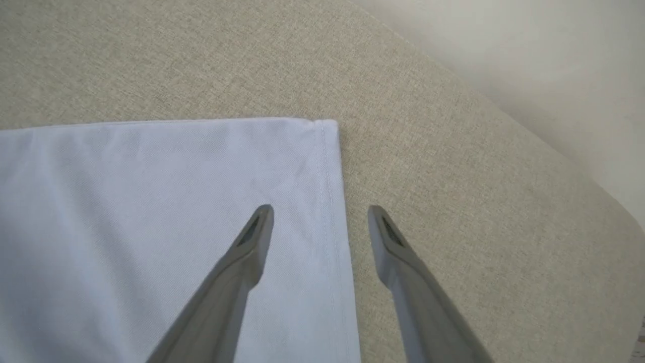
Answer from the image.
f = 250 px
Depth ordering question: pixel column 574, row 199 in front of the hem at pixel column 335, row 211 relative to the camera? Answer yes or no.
no

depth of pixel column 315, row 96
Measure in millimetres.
189 millimetres

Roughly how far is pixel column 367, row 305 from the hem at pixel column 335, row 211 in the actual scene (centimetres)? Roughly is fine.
7 centimetres

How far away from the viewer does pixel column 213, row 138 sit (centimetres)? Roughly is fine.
17 centimetres

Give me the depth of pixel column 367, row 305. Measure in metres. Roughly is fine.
0.18 metres

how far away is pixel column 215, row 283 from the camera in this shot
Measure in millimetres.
68 millimetres

